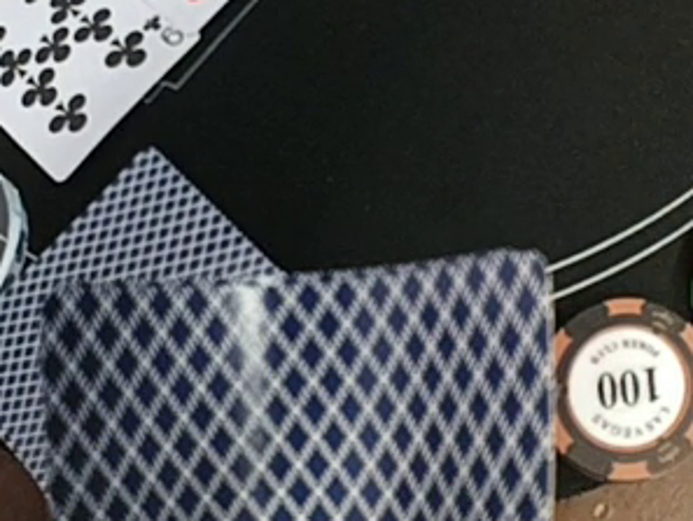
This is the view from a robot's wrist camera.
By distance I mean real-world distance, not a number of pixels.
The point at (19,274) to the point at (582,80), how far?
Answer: 16.3 centimeters.
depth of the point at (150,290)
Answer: 6.0 centimeters.
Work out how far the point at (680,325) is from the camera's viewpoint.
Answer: 16.4 centimeters.
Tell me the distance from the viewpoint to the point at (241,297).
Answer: 6.1 centimeters.
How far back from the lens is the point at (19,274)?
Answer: 20.9 centimeters.
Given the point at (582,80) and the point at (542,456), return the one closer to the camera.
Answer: The point at (542,456).
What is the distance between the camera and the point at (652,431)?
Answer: 15.8 centimeters.
